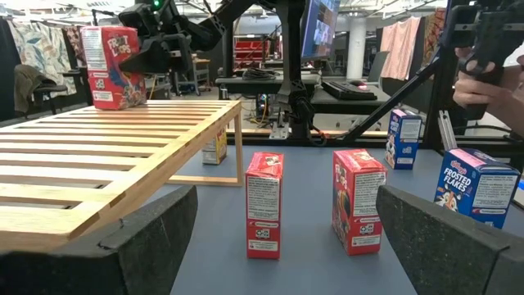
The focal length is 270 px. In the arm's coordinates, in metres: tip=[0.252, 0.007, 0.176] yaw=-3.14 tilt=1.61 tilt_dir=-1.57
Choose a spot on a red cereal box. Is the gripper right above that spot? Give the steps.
Red cereal box: at (110, 42)
Spot straight below the gripper: (287, 250)
Error right in the picture ≈ -0.236 m
Error up in the picture ≈ 0.315 m
Picture right, in the arm's axes = (cos(yaw), sin(yaw)) = (cos(-3.14), sin(-3.14)) = (-1.000, -0.002)
Picture up, in the arm's axes = (-sin(yaw), cos(yaw)) = (0.002, -1.000)
Move = error right * picture right + error up * picture up = -0.236 * (-1.000, -0.002) + 0.315 * (0.002, -1.000) = (0.237, -0.315) m
Target = tip + move = (0.252, 0.007) + (0.237, -0.315) = (0.489, -0.308) m
Distance to move = sqrt(0.237^2 + (-0.315)^2) = 0.394 m
Lined up (within 0.02 m)? 0.394 >= 0.02, so no
